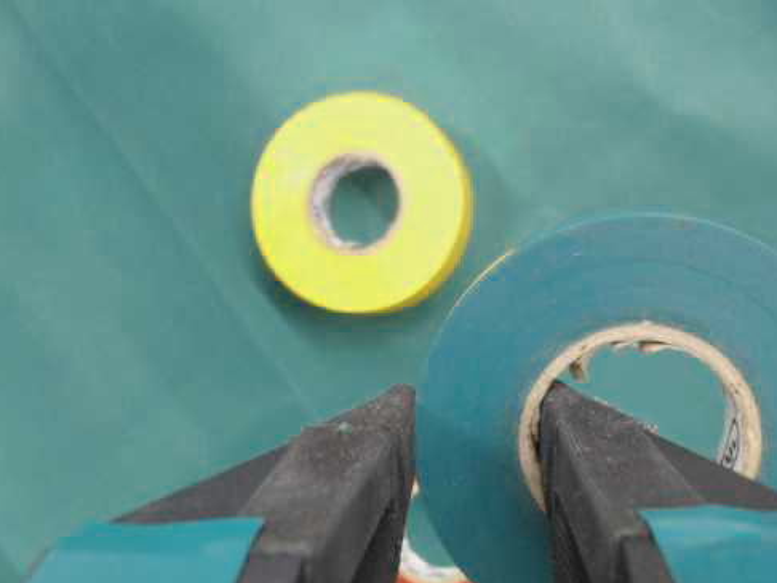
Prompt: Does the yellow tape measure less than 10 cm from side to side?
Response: Yes

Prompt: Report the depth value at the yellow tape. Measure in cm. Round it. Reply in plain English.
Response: Somewhere near 35 cm.

